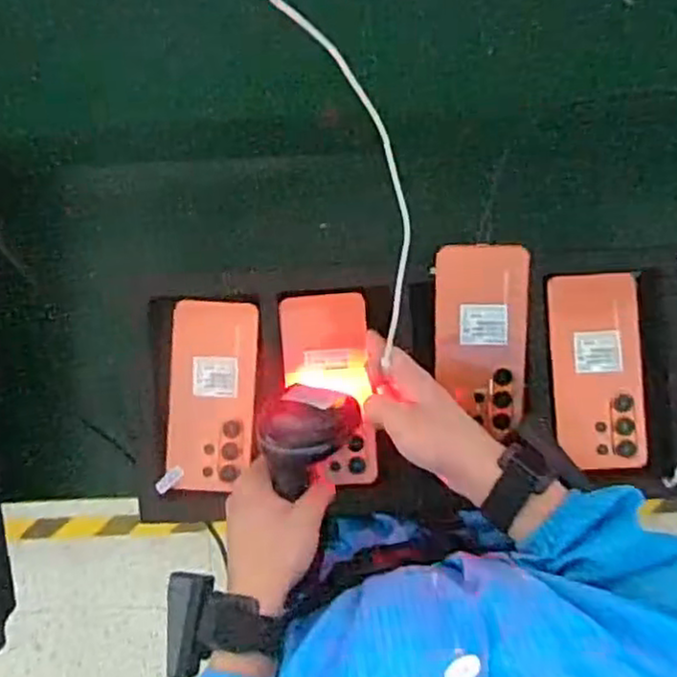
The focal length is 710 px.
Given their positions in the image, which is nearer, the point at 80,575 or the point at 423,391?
the point at 423,391

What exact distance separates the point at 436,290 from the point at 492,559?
0.764 feet

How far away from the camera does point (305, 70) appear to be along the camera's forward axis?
574 millimetres

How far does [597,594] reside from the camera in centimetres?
42.4

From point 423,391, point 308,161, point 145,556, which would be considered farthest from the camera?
point 145,556

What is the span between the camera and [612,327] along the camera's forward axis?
2.073ft

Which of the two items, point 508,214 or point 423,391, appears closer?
point 423,391

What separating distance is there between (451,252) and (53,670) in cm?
128.8

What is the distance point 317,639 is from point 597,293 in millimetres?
379

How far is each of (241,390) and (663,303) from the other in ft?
1.258

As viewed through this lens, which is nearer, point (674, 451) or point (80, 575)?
point (674, 451)

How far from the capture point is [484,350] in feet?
2.052

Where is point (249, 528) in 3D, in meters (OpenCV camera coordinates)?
(-0.067, 0.137, 0.524)

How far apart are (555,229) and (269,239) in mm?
256

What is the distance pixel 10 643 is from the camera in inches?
56.46

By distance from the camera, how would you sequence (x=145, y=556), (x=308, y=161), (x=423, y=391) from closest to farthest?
(x=423, y=391) < (x=308, y=161) < (x=145, y=556)

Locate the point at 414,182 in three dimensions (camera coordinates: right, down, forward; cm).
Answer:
(6.4, -13.6, 60.4)

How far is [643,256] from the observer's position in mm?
636

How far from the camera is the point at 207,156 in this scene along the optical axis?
23.88 inches

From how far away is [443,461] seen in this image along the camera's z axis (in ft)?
1.687

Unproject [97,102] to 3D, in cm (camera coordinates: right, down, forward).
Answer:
(-21.6, -21.2, 61.0)

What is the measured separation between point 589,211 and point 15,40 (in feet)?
1.726

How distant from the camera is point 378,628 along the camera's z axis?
0.425 meters
